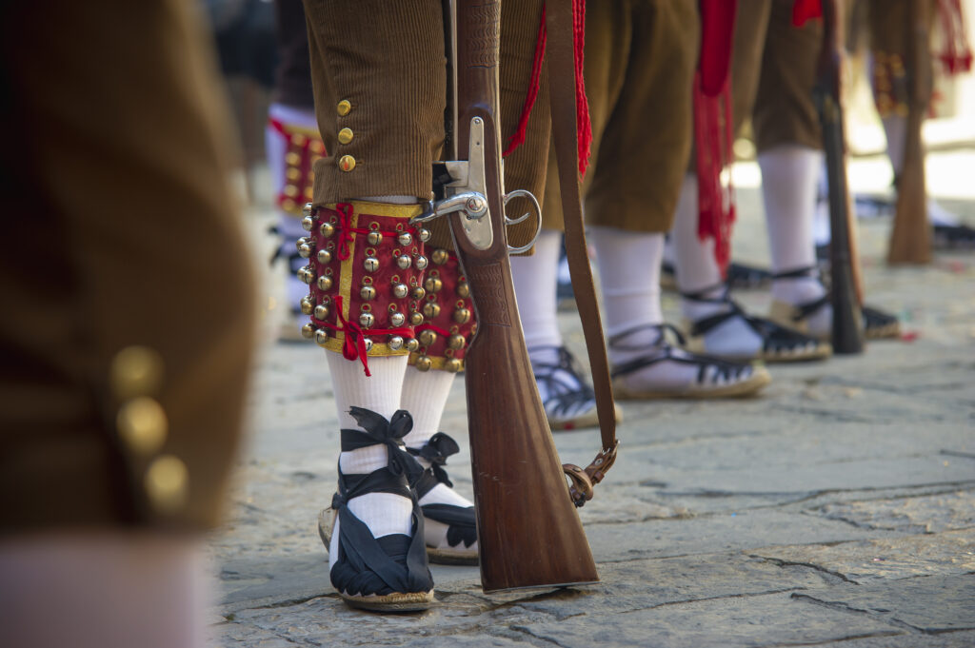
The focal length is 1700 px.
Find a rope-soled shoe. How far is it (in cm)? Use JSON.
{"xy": [354, 540], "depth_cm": 165.8}
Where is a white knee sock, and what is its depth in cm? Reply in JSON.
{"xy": [372, 455], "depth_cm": 168.7}
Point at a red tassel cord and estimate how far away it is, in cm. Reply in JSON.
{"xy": [532, 88], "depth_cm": 183.4}
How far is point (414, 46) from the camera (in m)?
1.645
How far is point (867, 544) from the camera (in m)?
1.800
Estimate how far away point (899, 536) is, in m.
1.826
